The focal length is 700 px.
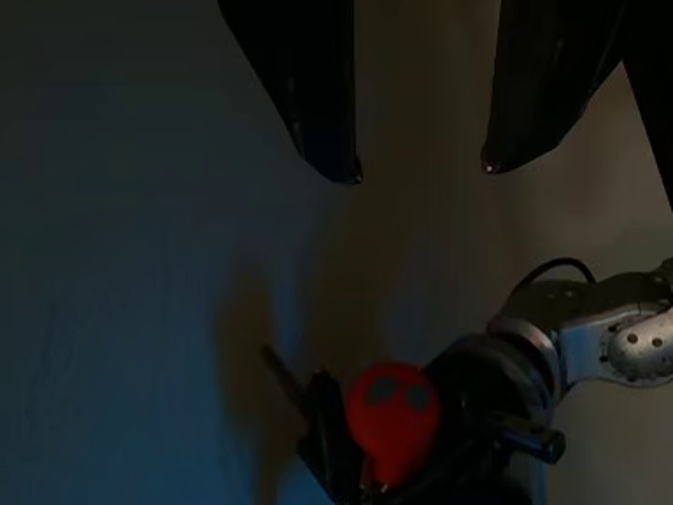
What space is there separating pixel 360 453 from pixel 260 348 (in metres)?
0.073

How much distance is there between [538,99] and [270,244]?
0.281 m

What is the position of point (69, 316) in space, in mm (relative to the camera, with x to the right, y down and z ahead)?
(-89, 21, 235)

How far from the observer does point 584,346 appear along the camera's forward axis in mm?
343

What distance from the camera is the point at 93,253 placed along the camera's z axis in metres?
0.253

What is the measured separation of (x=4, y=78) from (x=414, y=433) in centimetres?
19.7

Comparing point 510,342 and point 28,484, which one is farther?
point 510,342

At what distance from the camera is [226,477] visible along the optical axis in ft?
0.912

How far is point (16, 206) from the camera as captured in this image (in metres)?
0.230

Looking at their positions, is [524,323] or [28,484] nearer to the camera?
[28,484]

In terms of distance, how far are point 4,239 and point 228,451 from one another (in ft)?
0.397

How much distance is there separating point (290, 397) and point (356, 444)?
0.060 meters

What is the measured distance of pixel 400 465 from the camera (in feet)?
0.881

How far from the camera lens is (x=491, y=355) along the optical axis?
1.059 feet

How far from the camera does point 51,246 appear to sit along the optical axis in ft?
0.779

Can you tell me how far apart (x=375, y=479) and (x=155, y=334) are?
102mm

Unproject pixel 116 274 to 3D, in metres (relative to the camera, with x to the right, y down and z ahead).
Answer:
(-0.081, 0.008, 0.259)

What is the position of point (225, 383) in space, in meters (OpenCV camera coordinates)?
(-0.046, 0.055, 0.293)

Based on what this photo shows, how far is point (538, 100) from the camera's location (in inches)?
3.13

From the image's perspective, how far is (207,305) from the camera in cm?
29.9
